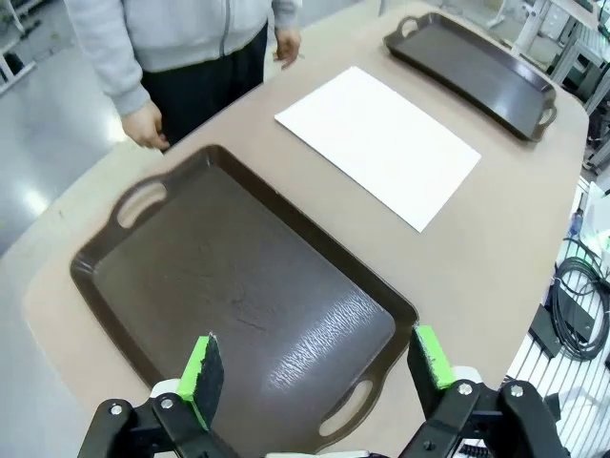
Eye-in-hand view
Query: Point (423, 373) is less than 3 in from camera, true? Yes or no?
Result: No.
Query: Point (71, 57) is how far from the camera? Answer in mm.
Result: About 2066 mm.
